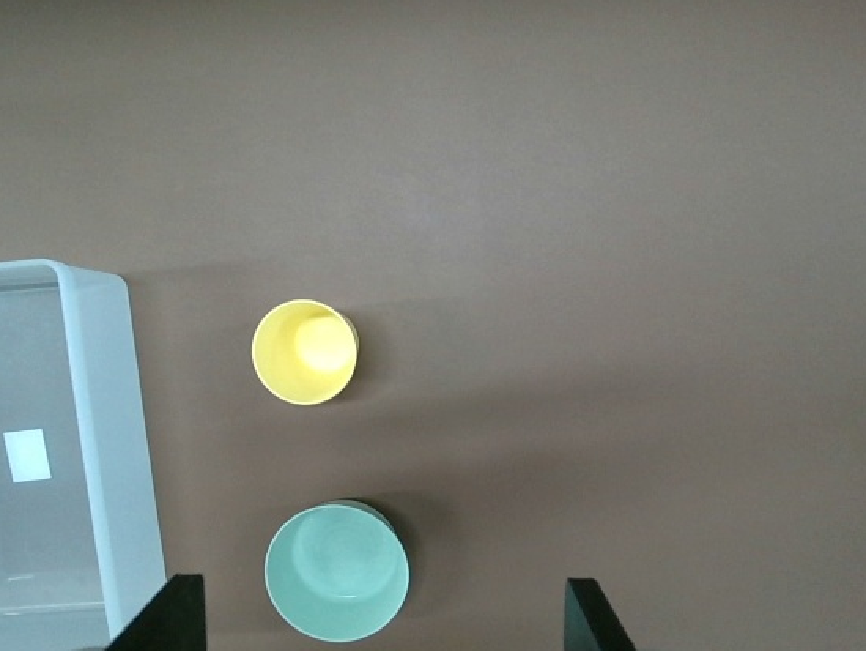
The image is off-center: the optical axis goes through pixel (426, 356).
Quick one: the yellow cup relative to the gripper fingertips, in millimeters, axes x right, y down, z forward? -> (-94, -69, 356)
